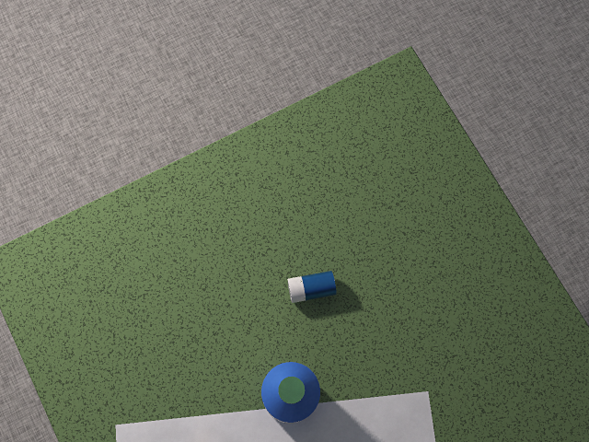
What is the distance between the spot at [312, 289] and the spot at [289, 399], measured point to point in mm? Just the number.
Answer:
190
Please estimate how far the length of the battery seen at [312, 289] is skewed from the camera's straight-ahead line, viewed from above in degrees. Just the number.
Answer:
75
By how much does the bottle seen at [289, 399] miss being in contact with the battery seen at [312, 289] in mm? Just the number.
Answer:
85
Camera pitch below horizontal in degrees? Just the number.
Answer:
75
